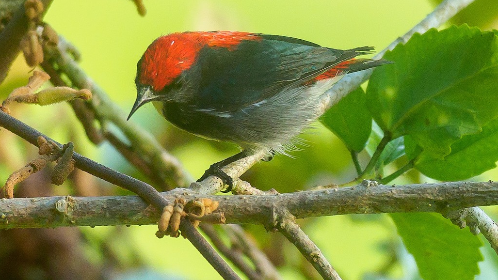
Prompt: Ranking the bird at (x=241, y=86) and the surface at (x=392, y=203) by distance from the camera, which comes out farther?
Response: The bird at (x=241, y=86).

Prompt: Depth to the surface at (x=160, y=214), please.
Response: Approximately 17.7 cm.

